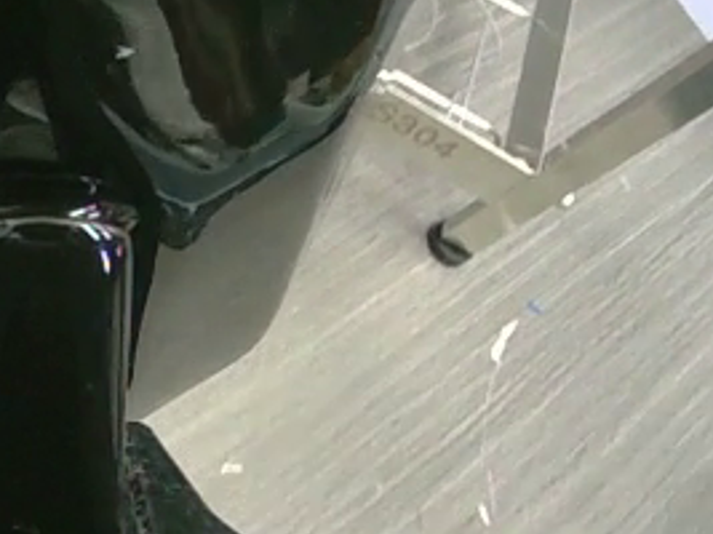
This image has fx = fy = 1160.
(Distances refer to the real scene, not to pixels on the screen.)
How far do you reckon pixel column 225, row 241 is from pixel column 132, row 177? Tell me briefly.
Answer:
It's about 0.7 inches.
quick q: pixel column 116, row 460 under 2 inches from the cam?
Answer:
No.
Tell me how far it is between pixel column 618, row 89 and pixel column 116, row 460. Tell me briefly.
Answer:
It comes to 25.7 inches.
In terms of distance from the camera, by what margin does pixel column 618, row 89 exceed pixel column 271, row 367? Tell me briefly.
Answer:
8.2 inches farther.
